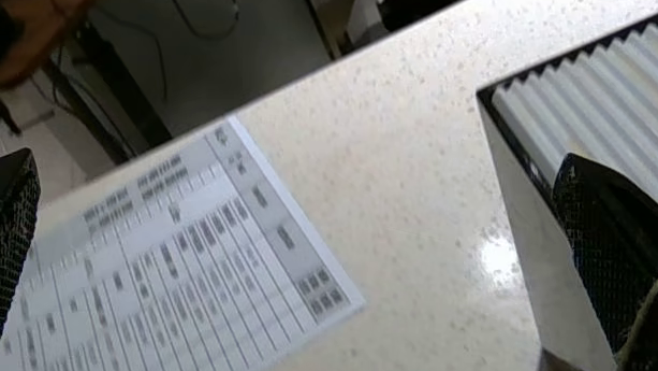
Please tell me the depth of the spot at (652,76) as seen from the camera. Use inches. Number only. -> 7.9
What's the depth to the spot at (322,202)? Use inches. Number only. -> 16.9
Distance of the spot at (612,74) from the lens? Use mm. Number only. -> 209
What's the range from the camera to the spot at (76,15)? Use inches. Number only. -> 35.3
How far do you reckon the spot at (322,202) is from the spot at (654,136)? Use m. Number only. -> 0.257
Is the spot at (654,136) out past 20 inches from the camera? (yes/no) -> no
